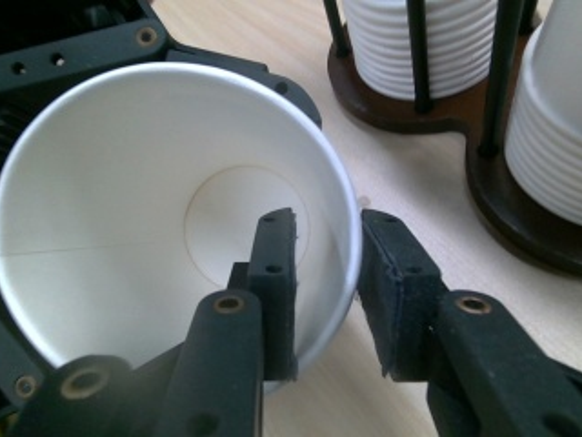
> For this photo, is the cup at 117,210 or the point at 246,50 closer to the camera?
The cup at 117,210.
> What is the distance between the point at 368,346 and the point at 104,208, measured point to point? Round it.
11 cm.
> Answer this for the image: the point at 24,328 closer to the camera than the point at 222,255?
Yes.
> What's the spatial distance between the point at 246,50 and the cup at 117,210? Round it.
20 cm.
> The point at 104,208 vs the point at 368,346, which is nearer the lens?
The point at 104,208.
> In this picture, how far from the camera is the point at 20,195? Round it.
9 cm.
